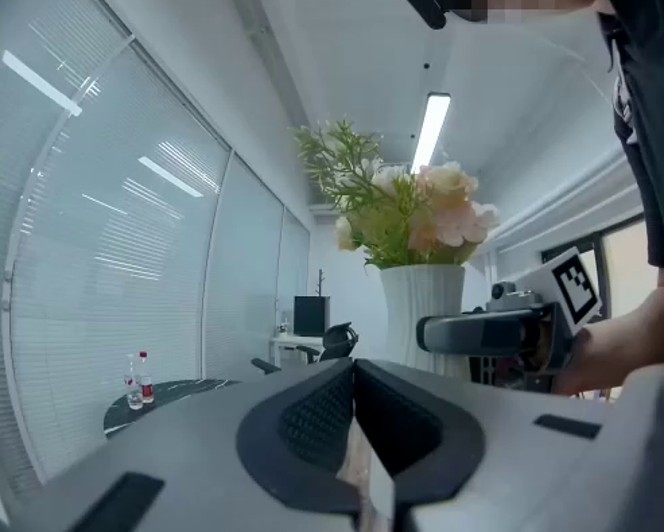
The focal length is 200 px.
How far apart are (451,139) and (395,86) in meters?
1.173

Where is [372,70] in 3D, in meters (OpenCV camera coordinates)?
(0.384, -2.109, 1.628)

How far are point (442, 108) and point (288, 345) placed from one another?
2869mm

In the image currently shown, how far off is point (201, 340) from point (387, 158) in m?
3.421

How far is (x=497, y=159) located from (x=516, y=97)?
1.187 m

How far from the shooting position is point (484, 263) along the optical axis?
9.910 feet

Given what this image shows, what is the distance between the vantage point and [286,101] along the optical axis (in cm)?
222.8

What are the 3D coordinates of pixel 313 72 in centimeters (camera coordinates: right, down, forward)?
(-26.0, -212.2, 170.7)

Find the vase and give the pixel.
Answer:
(420, 306)

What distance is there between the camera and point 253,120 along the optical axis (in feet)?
5.792

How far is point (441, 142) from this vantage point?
2426 mm

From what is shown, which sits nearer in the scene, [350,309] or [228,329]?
[228,329]

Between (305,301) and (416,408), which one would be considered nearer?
(416,408)

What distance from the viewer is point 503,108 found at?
158.8 centimetres

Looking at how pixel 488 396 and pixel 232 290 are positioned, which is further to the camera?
pixel 232 290

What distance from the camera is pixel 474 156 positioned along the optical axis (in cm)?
250.6

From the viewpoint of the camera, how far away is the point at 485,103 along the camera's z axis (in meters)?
1.615

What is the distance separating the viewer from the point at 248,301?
6.134ft
